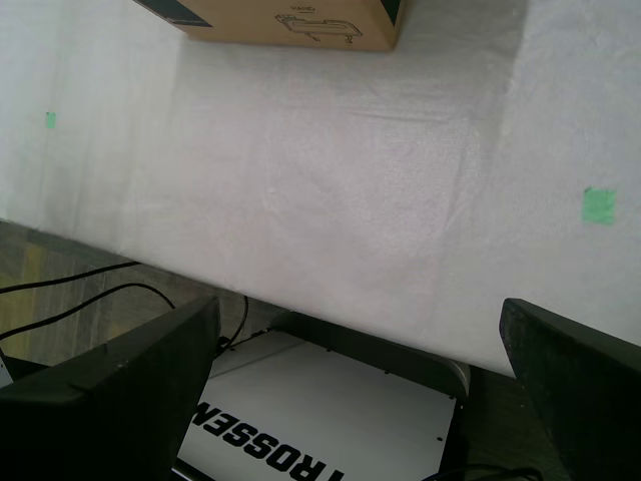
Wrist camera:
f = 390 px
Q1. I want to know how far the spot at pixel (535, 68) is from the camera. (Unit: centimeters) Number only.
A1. 27.7

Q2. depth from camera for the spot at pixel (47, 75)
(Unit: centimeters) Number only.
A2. 46.8

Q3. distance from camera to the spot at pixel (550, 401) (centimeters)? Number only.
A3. 8.8

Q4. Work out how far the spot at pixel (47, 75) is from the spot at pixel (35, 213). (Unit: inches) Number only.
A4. 6.7

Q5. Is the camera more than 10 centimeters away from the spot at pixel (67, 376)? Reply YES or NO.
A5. NO

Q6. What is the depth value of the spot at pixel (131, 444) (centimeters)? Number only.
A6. 6.7

